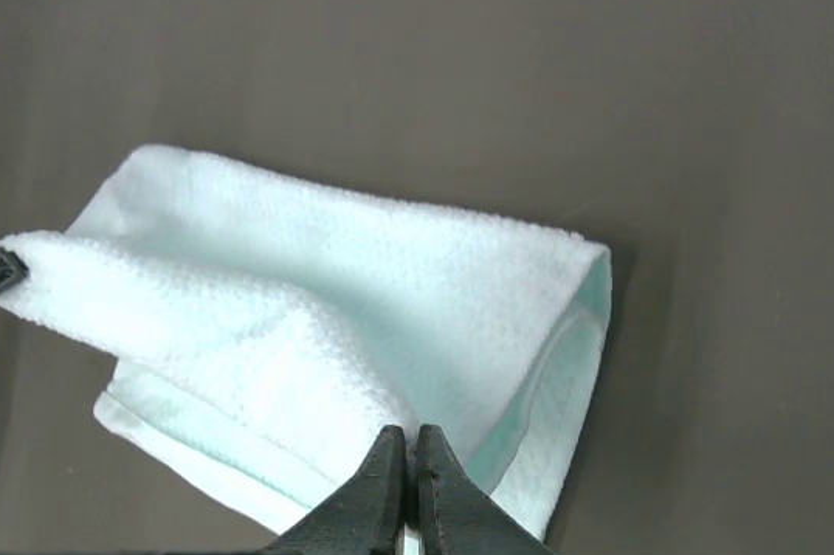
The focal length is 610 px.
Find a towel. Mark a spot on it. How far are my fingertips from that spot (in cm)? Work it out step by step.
Where the fingertips would meet: pixel (414, 439), depth: about 14.9 cm
Towel: pixel (282, 317), depth: about 19.9 cm
Ahead = object depth - fingertip depth = 19.9 - 14.9 = 5.0 cm
Right of the fingertips: about -4.4 cm
Down from the fingertips: about -3.3 cm
Total distance = sqrt(ahead^2 + right^2 + down^2) = sqrt(5.0^2 + (-4.4)^2 + (-3.3)^2) = 7.4 cm
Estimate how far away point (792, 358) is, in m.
0.17
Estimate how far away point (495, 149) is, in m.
0.23
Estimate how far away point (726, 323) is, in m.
0.18
